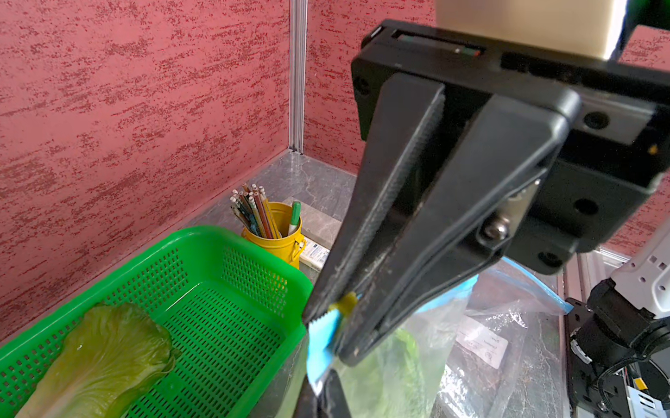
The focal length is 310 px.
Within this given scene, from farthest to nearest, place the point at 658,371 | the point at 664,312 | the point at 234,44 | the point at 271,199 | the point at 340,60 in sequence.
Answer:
the point at 340,60
the point at 271,199
the point at 234,44
the point at 658,371
the point at 664,312

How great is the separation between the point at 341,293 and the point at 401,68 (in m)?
0.072

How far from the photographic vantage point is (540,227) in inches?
4.75

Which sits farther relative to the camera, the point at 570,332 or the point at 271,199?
the point at 271,199

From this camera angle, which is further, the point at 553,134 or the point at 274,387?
the point at 274,387

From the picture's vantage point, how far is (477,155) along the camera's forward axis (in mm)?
87

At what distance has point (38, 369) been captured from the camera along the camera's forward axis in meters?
0.353

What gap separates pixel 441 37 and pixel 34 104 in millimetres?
510

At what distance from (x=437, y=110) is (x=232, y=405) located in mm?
437

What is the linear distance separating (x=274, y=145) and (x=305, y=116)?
0.418 feet

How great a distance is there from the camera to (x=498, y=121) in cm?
8.8

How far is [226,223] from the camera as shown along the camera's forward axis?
0.667m

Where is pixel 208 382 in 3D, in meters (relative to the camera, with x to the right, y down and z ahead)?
(-0.173, 0.220, 0.416)

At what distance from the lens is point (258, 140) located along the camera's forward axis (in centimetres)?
83.3

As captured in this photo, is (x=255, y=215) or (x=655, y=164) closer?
(x=655, y=164)

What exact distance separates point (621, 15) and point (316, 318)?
115 millimetres

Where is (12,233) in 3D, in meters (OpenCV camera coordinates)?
(-0.447, 0.031, 0.410)

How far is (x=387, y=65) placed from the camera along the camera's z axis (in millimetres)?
108

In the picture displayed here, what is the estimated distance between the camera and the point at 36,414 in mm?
298

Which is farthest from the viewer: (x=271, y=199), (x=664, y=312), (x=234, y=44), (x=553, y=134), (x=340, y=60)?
(x=340, y=60)

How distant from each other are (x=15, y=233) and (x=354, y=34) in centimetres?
74.3

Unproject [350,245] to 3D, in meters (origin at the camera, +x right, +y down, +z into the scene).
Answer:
(0.004, 0.010, 0.094)

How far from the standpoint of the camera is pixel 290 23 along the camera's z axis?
792 mm
